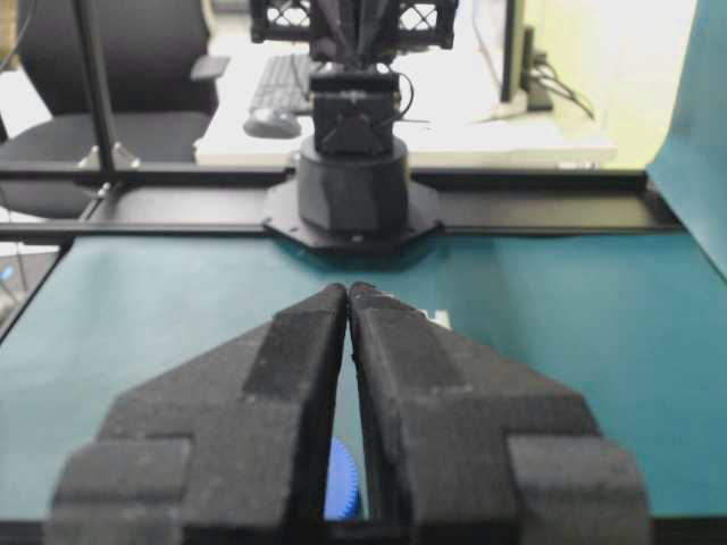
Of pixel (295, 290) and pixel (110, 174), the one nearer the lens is pixel (295, 290).
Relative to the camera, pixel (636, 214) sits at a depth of 918 millimeters.
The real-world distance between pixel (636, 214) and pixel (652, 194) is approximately 72 millimeters.
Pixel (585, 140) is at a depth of 1264 millimeters.
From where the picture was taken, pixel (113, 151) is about 977 millimeters away.
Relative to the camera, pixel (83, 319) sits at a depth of 713 millimeters.
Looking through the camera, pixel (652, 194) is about 970 millimeters away.
